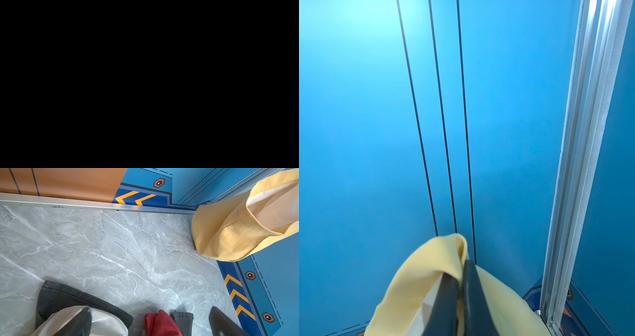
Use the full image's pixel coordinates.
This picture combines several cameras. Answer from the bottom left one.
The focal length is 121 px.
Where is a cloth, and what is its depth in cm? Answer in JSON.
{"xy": [225, 236], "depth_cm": 40.3}
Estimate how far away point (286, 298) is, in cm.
54.3
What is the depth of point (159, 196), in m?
0.512
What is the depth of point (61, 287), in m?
0.272
